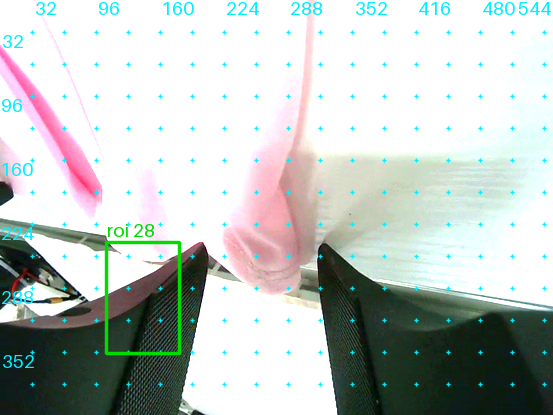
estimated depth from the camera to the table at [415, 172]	10.2 cm
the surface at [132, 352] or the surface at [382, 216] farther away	the surface at [382, 216]
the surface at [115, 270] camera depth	26.4 cm
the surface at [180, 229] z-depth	16.7 cm
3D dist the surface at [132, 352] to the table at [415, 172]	9.0 cm
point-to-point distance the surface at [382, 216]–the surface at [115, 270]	22.3 cm
